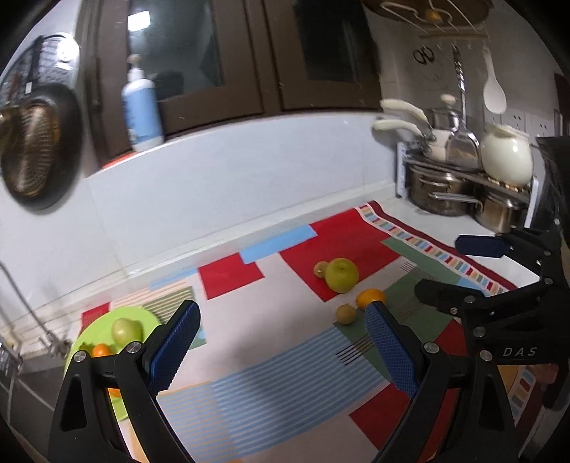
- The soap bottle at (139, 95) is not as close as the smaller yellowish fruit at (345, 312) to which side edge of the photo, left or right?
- right
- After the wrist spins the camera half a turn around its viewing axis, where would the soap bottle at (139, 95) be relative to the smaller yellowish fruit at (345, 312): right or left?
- right
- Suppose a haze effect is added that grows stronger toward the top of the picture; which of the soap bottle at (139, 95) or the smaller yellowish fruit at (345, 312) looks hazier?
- the soap bottle
